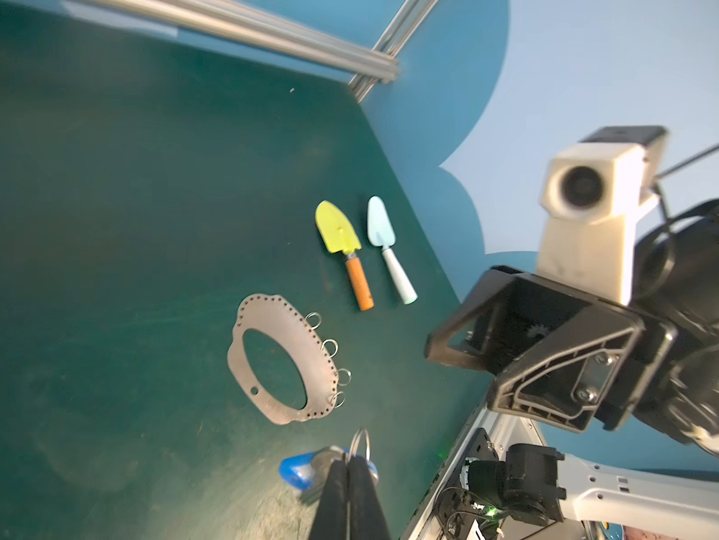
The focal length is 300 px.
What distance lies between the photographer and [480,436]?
54.7 centimetres

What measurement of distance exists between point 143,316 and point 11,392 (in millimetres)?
102

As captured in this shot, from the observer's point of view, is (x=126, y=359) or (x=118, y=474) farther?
(x=126, y=359)

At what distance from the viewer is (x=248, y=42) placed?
1.653ft

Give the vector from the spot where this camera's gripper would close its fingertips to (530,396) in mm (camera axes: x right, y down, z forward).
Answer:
(100, 8, 80)

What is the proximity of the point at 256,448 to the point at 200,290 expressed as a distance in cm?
17.4

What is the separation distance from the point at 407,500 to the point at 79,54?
66.0 centimetres

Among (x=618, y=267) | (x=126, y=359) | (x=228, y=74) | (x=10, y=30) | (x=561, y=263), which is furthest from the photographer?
(x=228, y=74)

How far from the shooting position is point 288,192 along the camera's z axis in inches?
18.92

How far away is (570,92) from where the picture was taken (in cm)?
55.2

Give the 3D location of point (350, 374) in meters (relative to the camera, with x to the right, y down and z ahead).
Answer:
(-0.014, 0.142, 0.423)

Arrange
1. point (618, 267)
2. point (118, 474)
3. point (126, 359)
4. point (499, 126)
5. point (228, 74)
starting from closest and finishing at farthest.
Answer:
1. point (618, 267)
2. point (118, 474)
3. point (126, 359)
4. point (228, 74)
5. point (499, 126)

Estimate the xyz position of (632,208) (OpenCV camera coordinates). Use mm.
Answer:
(128, -26, 151)

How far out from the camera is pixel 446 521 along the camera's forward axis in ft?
1.383

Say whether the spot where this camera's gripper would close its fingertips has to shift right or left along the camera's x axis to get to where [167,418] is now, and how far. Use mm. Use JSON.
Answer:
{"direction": "left", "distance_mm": 178}

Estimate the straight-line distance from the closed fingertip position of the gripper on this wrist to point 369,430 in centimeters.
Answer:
35.5

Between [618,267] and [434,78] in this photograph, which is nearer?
[618,267]

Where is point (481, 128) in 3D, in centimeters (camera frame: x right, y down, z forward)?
(24.2, -25.9, 64.1)

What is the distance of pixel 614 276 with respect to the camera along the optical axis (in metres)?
0.164

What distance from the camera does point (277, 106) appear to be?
540mm

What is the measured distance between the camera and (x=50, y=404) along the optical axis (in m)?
0.225

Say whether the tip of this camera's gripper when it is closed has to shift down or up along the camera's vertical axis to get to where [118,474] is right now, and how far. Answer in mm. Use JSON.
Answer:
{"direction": "down", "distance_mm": 101}

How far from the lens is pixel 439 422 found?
505mm

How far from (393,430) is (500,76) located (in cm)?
61.6

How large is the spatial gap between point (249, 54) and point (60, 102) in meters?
0.302

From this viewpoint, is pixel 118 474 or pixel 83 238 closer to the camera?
pixel 118 474

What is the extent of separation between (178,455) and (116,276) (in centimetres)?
17.2
